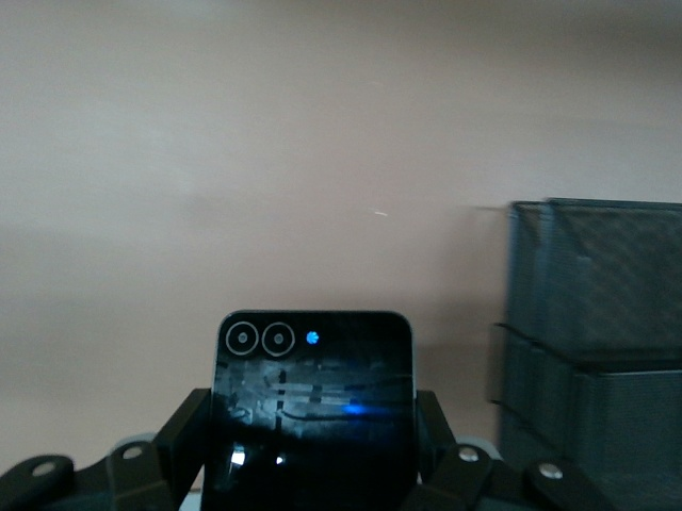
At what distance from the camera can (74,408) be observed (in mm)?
405

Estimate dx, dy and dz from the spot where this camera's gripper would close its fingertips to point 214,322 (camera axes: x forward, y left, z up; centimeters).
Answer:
(25.3, 12.0, -0.6)

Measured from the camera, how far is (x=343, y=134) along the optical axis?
0.421m

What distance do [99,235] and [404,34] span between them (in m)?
0.365

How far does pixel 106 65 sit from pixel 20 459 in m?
0.392

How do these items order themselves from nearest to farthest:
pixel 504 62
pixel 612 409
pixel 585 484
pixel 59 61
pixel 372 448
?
pixel 585 484 → pixel 372 448 → pixel 612 409 → pixel 59 61 → pixel 504 62

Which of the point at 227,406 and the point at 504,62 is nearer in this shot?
the point at 227,406

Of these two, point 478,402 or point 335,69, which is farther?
point 478,402

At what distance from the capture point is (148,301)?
0.407 metres

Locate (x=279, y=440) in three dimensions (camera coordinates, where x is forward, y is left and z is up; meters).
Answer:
(0.141, 0.022, -0.063)

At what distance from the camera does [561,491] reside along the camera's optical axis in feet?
0.311

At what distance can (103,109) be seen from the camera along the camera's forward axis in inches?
15.34

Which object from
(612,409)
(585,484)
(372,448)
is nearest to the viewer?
(585,484)

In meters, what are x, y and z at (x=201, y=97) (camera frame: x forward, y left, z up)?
(0.400, 0.138, 0.156)

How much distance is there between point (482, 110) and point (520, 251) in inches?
6.18

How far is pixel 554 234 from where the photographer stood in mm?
378

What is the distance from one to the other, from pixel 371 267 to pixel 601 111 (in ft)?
1.024

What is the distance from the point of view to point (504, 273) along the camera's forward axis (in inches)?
17.83

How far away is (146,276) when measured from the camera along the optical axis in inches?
15.94

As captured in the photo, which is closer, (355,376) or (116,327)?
(355,376)

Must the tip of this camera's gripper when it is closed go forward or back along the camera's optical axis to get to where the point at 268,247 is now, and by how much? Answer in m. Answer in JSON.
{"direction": "forward", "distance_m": 0.255}

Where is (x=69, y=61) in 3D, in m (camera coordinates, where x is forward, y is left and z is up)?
(0.383, 0.257, 0.184)

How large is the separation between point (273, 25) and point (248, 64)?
0.152ft

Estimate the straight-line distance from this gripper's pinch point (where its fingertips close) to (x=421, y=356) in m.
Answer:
0.302

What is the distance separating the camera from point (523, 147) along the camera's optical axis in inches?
17.58

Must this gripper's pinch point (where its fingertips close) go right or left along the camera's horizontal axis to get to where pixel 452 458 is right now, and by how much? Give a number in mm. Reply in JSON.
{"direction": "right", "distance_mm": 40}

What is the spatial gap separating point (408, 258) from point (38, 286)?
1.201ft
